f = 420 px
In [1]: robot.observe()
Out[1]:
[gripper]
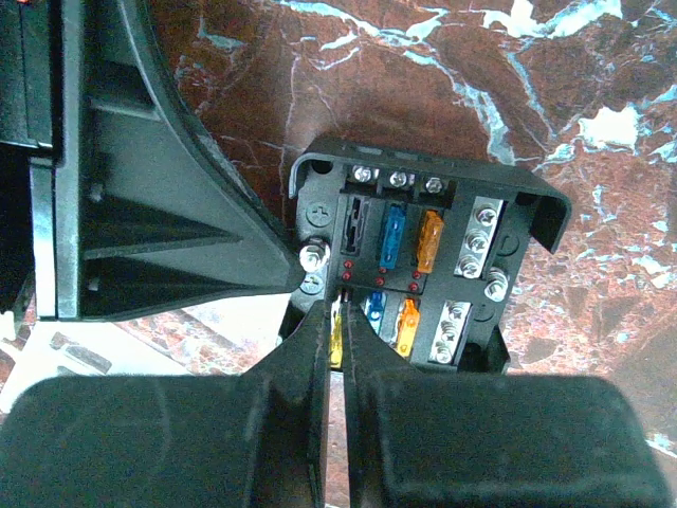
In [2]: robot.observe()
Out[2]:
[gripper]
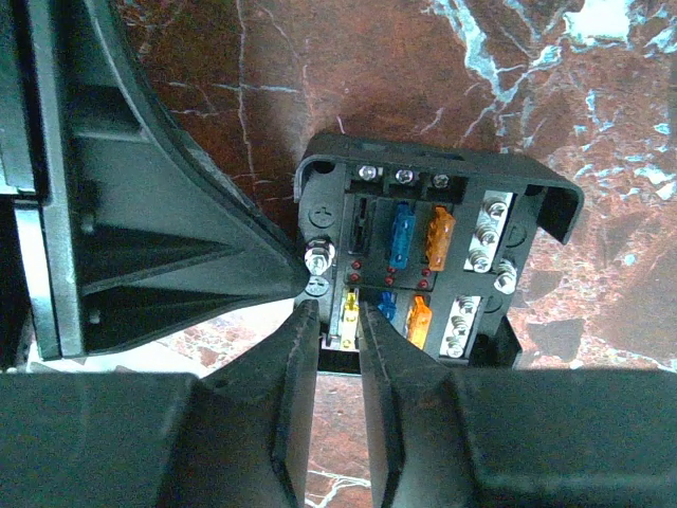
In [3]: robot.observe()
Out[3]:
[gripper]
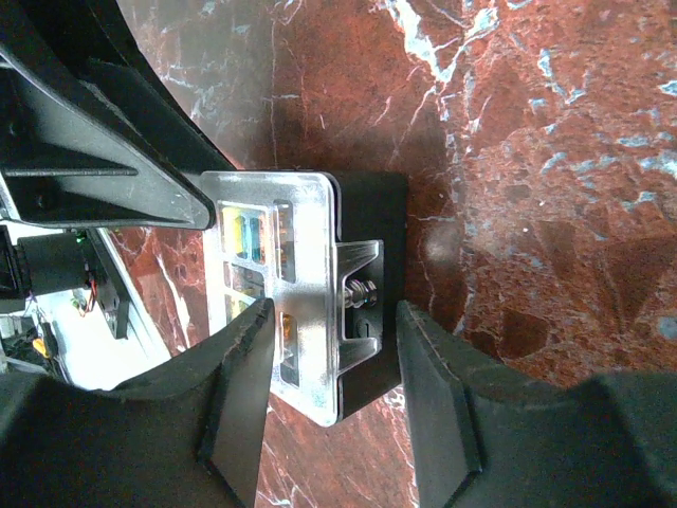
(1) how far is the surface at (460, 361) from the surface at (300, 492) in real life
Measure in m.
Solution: 0.183 metres.
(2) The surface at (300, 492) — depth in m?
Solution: 0.228 metres.
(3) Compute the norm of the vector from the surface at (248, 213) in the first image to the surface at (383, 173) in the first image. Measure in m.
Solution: 0.046 metres.
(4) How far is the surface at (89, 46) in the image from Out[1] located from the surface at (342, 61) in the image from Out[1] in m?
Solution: 0.079 metres.
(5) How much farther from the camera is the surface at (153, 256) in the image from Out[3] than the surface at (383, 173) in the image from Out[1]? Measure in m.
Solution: 0.197 metres.
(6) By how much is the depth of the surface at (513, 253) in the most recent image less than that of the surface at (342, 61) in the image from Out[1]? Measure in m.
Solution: 0.023 metres.
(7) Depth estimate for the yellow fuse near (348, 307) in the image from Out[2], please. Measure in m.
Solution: 0.151 metres.
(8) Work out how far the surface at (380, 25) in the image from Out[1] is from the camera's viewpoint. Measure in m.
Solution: 0.136 metres.
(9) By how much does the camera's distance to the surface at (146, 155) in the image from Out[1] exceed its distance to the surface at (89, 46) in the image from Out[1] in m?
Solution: 0.023 metres.
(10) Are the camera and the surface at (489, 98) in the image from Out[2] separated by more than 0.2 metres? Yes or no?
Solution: No.
